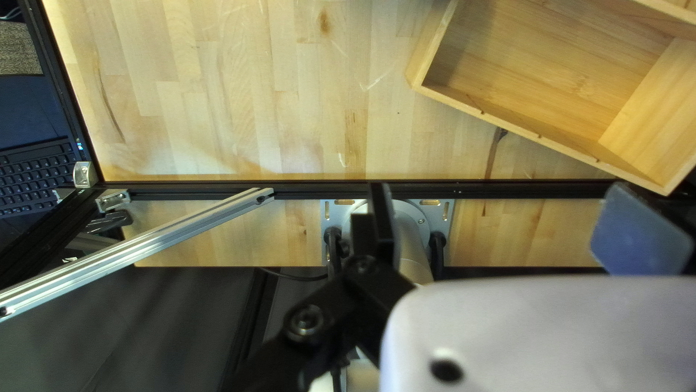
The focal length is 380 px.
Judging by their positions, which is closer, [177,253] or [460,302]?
[460,302]

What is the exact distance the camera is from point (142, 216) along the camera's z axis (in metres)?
0.549

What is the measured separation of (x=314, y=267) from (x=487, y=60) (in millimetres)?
378

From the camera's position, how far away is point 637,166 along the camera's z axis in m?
0.423

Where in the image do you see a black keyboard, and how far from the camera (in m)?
(37,178), 0.721 m

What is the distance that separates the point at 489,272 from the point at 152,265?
1.740 feet

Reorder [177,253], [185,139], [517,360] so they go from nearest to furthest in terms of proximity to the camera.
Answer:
[517,360] < [185,139] < [177,253]

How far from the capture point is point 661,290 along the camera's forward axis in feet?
0.279

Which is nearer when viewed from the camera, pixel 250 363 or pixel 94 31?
pixel 250 363

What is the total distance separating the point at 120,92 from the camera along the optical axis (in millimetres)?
459

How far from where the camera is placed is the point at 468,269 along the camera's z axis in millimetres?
599

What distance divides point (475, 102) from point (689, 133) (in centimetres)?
20.7

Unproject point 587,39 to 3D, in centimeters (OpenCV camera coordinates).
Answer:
(27.3, -16.6, 42.0)

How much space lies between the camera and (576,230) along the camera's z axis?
56.1 centimetres

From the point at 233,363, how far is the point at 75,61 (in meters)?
0.712

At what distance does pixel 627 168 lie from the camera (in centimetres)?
39.6

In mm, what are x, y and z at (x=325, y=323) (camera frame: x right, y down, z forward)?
(-4, 36, 102)

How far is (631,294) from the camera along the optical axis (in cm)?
8.5
